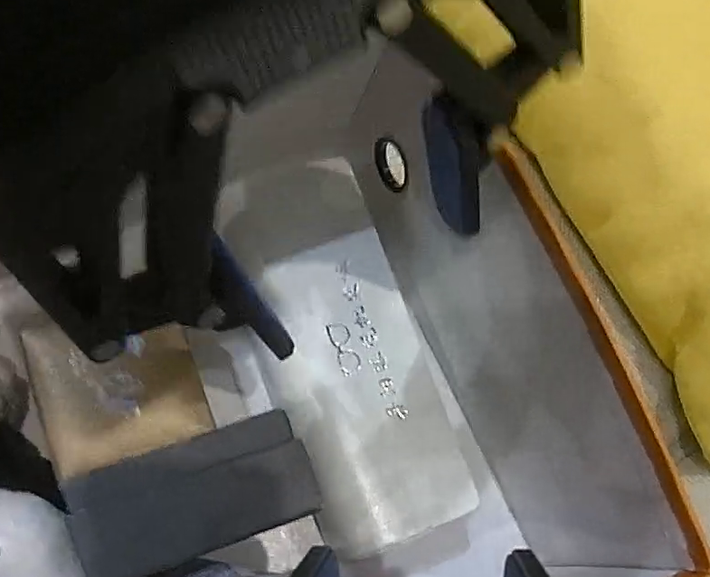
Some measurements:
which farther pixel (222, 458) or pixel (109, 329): pixel (222, 458)
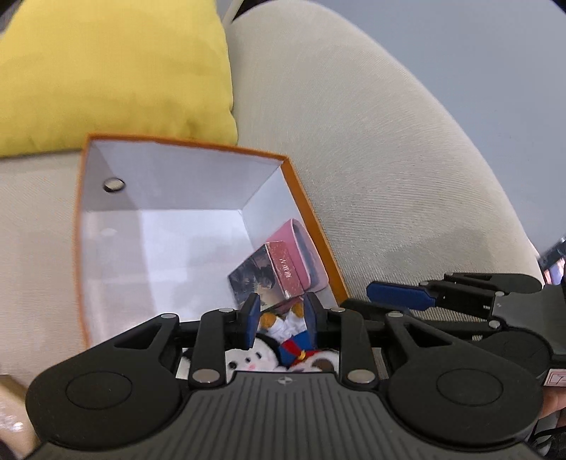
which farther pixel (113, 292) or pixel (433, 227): pixel (433, 227)
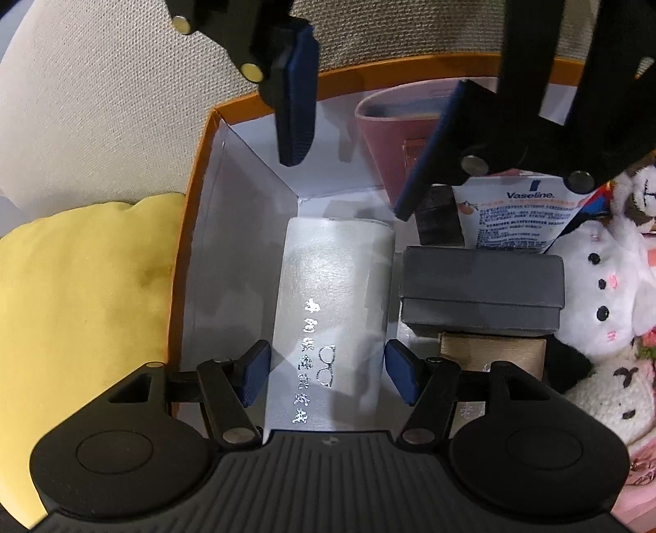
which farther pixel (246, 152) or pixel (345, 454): pixel (246, 152)
